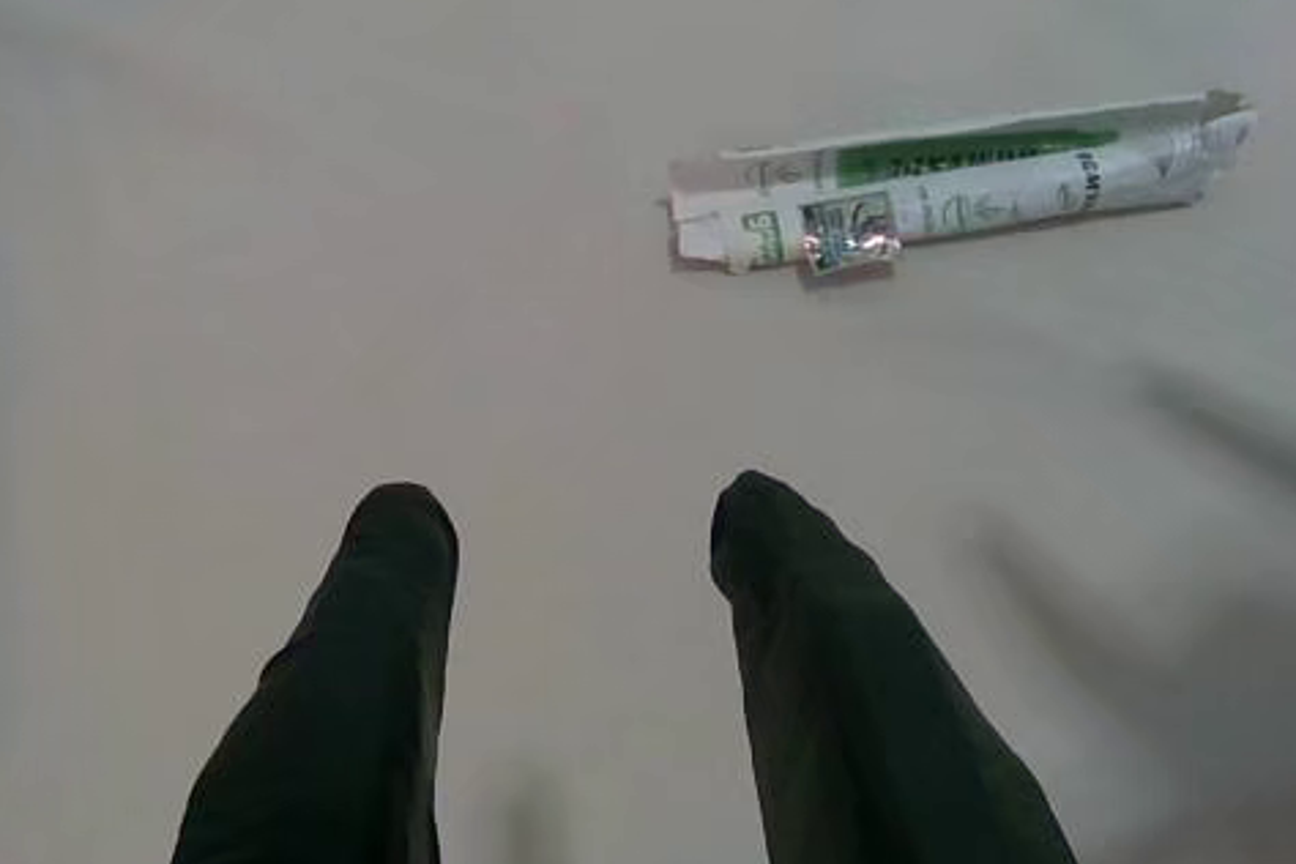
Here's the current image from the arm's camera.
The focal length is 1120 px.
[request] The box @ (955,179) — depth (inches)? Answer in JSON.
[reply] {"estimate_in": 11.0}
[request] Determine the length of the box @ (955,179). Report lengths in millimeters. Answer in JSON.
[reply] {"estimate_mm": 136}
